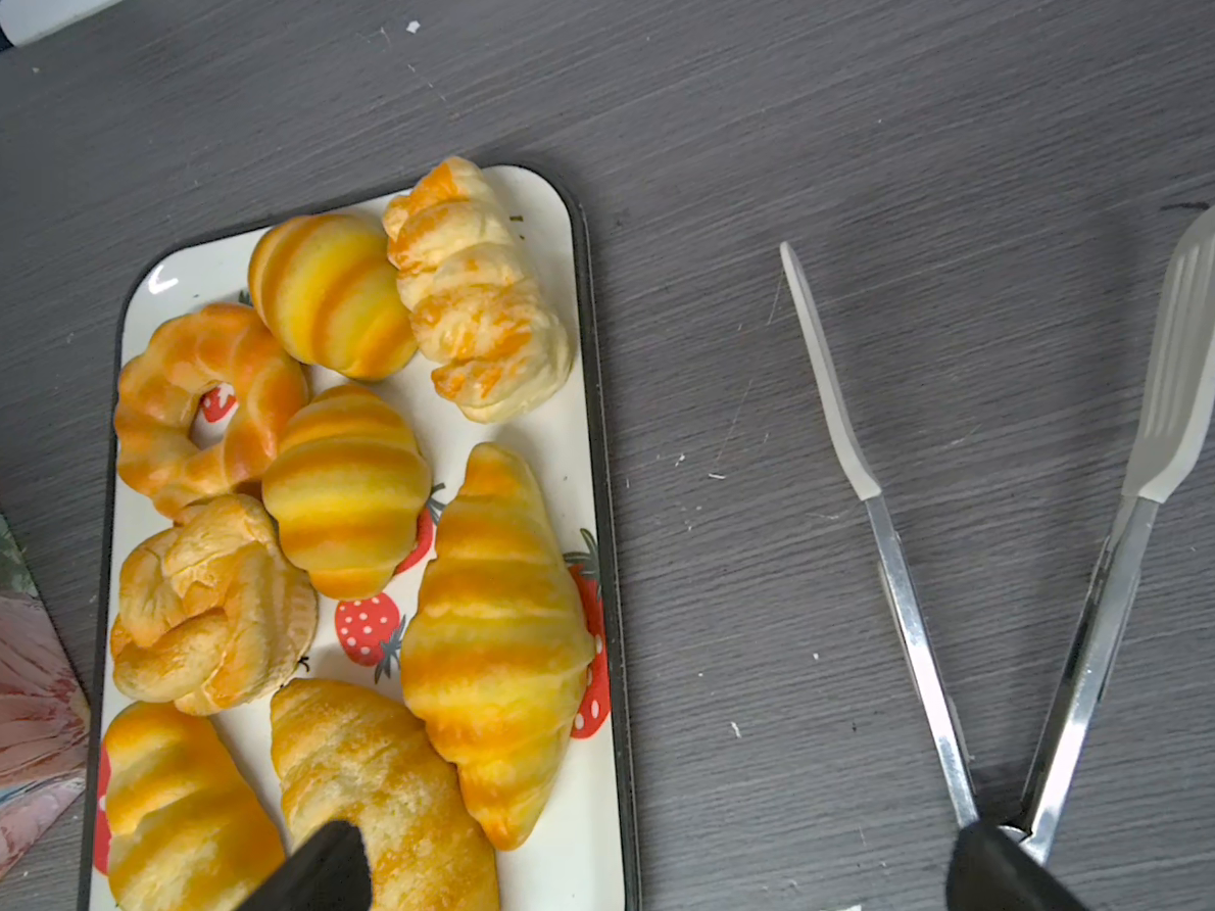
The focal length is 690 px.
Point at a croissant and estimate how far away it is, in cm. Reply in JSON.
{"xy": [491, 330], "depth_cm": 28.5}
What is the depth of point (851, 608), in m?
0.279
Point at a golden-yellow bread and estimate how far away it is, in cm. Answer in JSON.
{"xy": [361, 772], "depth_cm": 27.0}
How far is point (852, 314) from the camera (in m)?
0.300
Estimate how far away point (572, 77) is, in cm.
35.7
